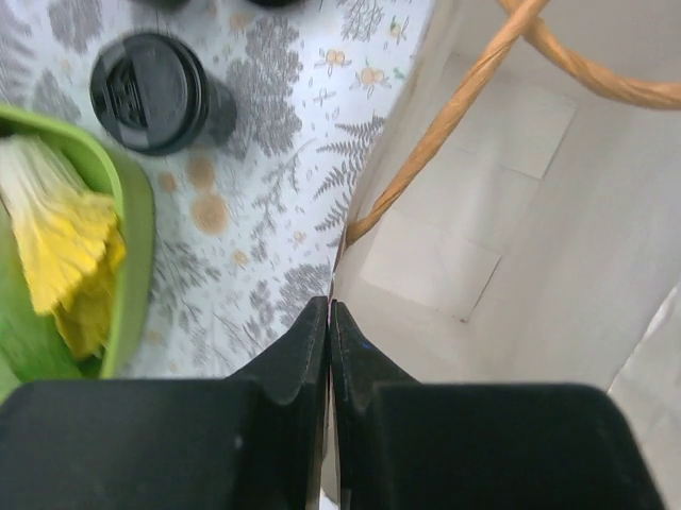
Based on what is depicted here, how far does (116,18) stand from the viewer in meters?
0.40

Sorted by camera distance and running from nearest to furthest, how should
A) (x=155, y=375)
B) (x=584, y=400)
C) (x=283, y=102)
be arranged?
(x=584, y=400) < (x=283, y=102) < (x=155, y=375)

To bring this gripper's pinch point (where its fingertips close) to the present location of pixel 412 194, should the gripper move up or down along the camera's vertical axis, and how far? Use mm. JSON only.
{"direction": "up", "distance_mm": 75}

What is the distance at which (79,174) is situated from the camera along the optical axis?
16.94 inches

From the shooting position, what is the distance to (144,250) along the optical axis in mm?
401

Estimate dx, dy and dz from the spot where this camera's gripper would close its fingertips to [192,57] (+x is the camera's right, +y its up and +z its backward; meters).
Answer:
(-0.099, 0.162, -0.146)

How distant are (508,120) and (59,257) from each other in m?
0.37

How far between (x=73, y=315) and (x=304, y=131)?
27.3cm

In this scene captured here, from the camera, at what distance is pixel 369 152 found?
1.226 ft

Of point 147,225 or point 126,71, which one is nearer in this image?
point 126,71

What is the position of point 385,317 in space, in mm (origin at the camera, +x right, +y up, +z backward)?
(49, -53, -383)

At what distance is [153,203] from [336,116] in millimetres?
204

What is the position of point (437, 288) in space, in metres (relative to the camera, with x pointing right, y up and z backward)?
(0.098, -0.027, -0.387)

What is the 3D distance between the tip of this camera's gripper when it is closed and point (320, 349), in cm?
5.2

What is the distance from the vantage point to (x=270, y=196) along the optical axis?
40.1cm

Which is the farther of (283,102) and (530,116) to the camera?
(283,102)

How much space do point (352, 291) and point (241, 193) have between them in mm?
144

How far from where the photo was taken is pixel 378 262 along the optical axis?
392 millimetres

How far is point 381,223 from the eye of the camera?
1.256ft

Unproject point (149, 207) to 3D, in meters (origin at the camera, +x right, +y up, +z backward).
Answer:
(-0.180, 0.050, -0.409)

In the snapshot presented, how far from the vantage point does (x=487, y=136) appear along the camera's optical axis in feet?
1.15

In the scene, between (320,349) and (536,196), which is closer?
(320,349)

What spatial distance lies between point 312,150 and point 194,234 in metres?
0.15

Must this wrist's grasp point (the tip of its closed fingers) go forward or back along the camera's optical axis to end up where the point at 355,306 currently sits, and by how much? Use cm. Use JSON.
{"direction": "forward", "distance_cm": 24.0}

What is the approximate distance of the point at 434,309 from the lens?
393mm

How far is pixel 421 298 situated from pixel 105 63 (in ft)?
1.05

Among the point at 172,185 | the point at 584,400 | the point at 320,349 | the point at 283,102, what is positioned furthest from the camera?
the point at 172,185
